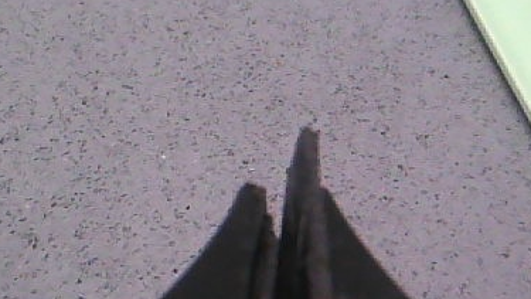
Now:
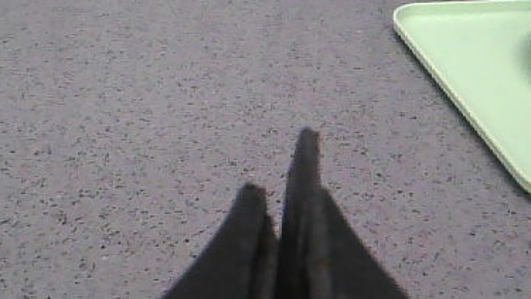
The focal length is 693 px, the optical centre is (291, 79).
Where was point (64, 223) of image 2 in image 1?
[35, 248]
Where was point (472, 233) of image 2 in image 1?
[505, 253]
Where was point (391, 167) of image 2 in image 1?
[415, 155]
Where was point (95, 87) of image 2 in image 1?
[70, 33]
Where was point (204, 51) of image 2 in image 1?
out of view
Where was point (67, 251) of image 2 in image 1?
[38, 290]
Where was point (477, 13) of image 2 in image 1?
out of view
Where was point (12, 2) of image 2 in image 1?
out of view
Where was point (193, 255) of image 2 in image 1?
hidden
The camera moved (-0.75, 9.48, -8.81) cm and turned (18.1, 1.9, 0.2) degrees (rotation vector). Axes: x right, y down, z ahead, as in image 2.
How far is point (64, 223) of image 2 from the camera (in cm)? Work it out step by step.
Match in image 1: (35, 248)
Lens distortion: small
Corrected for the turn = (35, 248) rotated by (-18.1, -1.9, -0.2) degrees = (-30, 515)
Parallax in y = 515 − 223 = 292 px
Pixels from centre = 515 − 79 = 436 px
Depth = (focal length × move down − pixels from centre × move ahead) ÷ parallax = (693 × 9.48 − 436 × (-8.81)) ÷ 292 = (6569.64 − (-3841.16)) ÷ 292 = 10410.8 ÷ 292 = 35.7 cm
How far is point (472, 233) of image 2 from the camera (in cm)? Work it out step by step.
Match in image 1: (505, 253)
Lens distortion: small
Corrected for the turn = (505, 253) rotated by (-18.1, -1.9, -0.2) degrees = (510, 511)
Parallax in y = 511 − 233 = 278 px
Pixels from centre = 511 − 79 = 432 px
Depth = (focal length × move down − pixels from centre × move ahead) ÷ parallax = (693 × 9.48 − 432 × (-8.81)) ÷ 278 = (6569.64 − (-3805.92)) ÷ 278 = 10375.56 ÷ 278 = 37.3 cm
